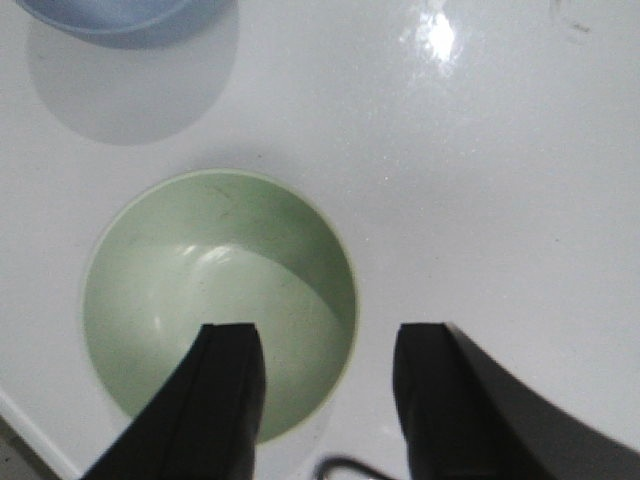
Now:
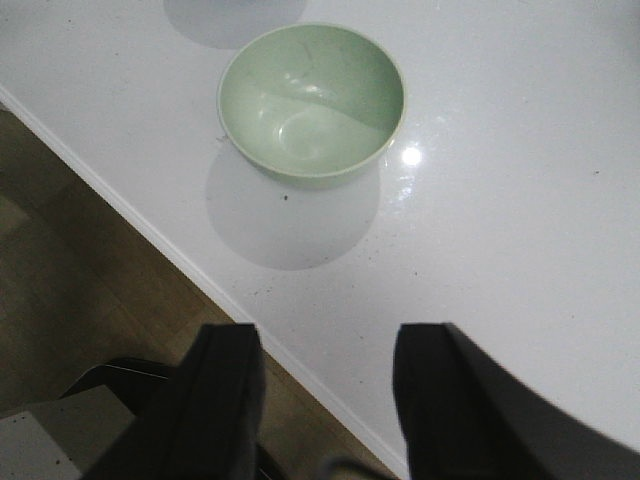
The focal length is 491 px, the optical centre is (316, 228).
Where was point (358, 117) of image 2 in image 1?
[304, 274]
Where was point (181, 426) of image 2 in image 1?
on the gripper
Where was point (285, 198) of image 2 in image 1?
hidden
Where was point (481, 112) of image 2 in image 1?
[487, 251]
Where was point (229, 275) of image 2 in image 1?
out of view
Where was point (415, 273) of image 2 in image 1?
out of view
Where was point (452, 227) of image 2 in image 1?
hidden
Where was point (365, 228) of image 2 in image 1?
[312, 445]
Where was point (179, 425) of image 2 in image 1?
on the gripper
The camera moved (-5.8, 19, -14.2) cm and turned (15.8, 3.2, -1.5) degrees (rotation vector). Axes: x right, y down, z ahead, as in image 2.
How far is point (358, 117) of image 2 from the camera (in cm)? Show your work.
Match in image 1: (304, 274)
Lens distortion: small
Without the rotation = (304, 274) rotated by (-15.8, -3.2, 1.5) degrees = (271, 418)
Parallax in y = 418 - 117 = 301 px
Pixels from centre = 418 - 228 = 190 px
Depth = (focal length * move down - pixels from centre * move ahead) / parallax = (491 * 19 - 190 * (-14.2)) / 301 = (9329 - (-2698)) / 301 = 12027 / 301 = 40.0 cm
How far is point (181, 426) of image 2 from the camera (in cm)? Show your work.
Match in image 1: it moves with the camera, so can't triangulate
Depth ≈ 7.9 cm
